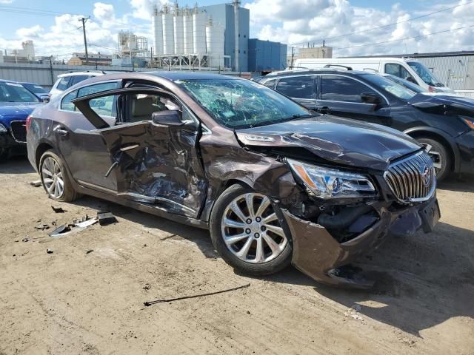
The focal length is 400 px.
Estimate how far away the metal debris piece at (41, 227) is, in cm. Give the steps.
Endpoints: (35, 228), (49, 226)
Actual span ≈ 16.3 cm
Apparent span = sqrt((49 - 35)^2 + (228 - 226)^2) = 14 px
Distance from the camera = focal length * actual span / apparent span = 400 * 16.3 / 14 = 465.7 cm
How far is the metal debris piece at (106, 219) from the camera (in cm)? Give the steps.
Endpoints: (97, 218), (116, 219)
Actual span ≈ 22.5 cm
Apparent span = sqrt((116 - 97)^2 + (219 - 218)^2) = 19 px
Distance from the camera = focal length * actual span / apparent span = 400 * 22.5 / 19 = 473.7 cm
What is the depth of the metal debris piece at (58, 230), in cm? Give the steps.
Endpoints: (48, 234), (70, 226)
Actual span ≈ 25.7 cm
Apparent span = sqrt((70 - 48)^2 + (234 - 226)^2) = 23 px
Distance from the camera = focal length * actual span / apparent span = 400 * 25.7 / 23 = 447.0 cm
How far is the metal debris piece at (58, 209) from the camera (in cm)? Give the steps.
Endpoints: (51, 207), (65, 210)
Actual span ≈ 18.4 cm
Apparent span = sqrt((65 - 51)^2 + (210 - 207)^2) = 14 px
Distance from the camera = focal length * actual span / apparent span = 400 * 18.4 / 14 = 525.7 cm
